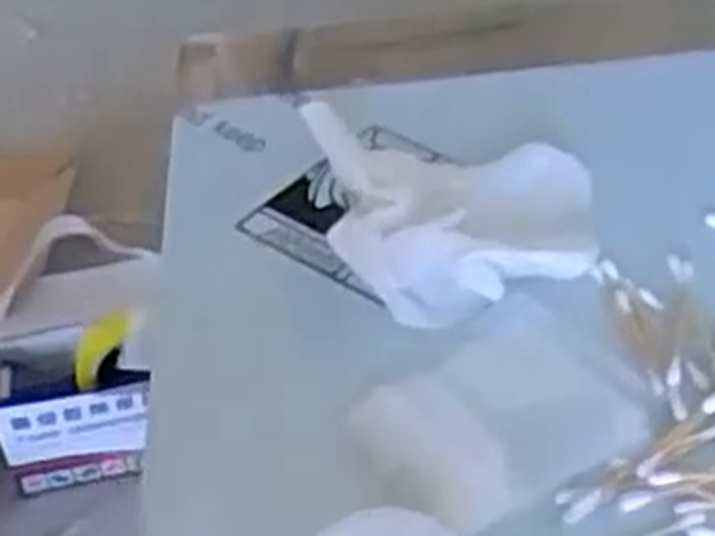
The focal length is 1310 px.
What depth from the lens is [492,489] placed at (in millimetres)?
436

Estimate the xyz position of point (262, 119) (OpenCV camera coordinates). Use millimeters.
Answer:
(-44, -70, 618)

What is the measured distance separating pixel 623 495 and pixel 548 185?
0.533ft

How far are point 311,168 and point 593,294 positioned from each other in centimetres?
15.3

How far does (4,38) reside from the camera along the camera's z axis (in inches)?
65.78

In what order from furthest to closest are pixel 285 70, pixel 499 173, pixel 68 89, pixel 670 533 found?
pixel 68 89 > pixel 285 70 > pixel 499 173 > pixel 670 533

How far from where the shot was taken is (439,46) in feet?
2.129

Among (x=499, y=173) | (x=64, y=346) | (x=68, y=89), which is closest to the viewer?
(x=499, y=173)

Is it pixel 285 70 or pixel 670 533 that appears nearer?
pixel 670 533

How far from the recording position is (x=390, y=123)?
0.608m

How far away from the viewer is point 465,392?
465mm

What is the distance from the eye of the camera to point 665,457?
1.447 feet

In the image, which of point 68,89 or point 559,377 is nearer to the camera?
point 559,377

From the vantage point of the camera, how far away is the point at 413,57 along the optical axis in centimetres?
64.6

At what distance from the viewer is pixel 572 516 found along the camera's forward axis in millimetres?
434

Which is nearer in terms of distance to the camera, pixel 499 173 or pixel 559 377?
pixel 559 377

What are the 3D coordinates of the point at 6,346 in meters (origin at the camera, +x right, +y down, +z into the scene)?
(-0.270, 0.060, 1.041)

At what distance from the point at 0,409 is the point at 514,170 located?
56.8cm

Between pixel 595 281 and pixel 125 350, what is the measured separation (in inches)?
21.61

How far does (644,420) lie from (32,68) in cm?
135.7

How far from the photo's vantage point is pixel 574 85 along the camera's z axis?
2.023 ft

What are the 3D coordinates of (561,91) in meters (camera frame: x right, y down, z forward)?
(0.097, -0.084, 0.616)

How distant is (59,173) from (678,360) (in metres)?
0.954
